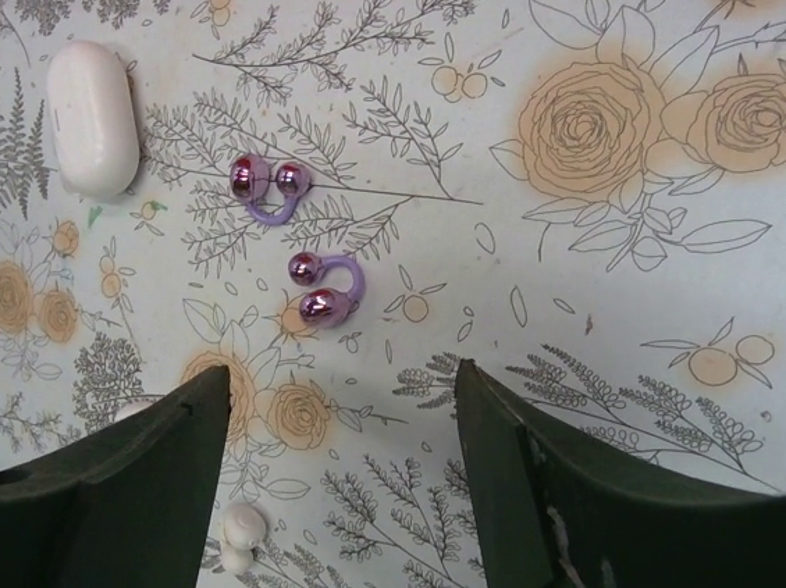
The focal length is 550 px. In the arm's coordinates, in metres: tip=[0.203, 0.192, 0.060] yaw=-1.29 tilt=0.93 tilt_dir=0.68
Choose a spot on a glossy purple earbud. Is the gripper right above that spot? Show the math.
Glossy purple earbud: at (324, 309)
Going straight down, the gripper lands at: (408, 359)
Error right in the image ≈ -0.025 m
Error up in the image ≈ 0.018 m
Image right, in the arm's axes = (cos(yaw), sin(yaw)) = (cos(-1.29), sin(-1.29)) = (0.277, -0.961)
Image up, in the arm's axes = (-sin(yaw), cos(yaw)) = (0.961, 0.277)
Move = error right · image right + error up · image up = -0.025 · (0.277, -0.961) + 0.018 · (0.961, 0.277) = (0.010, 0.029) m
Target = tip + move = (0.203, 0.192) + (0.010, 0.029) = (0.213, 0.221) m
Length of the move = √(0.010² + 0.029²) = 0.031 m
Lined up (within 0.02 m)? 0.031 ≥ 0.02, so no
